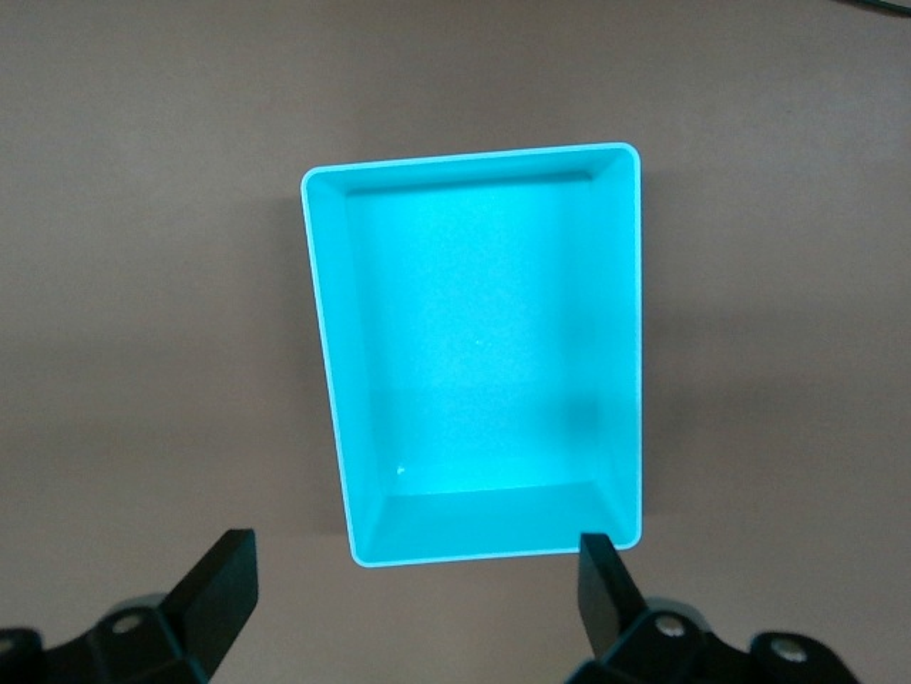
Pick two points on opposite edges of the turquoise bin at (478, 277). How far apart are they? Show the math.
True size ≈ 21.2 cm
Opposite edges: (327, 368), (639, 343)
Size in pixels = √((639 − 327)² + (368 − 343)²) = 313 px
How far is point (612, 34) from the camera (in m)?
0.40
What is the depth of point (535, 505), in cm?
45.4
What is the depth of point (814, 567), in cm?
49.6
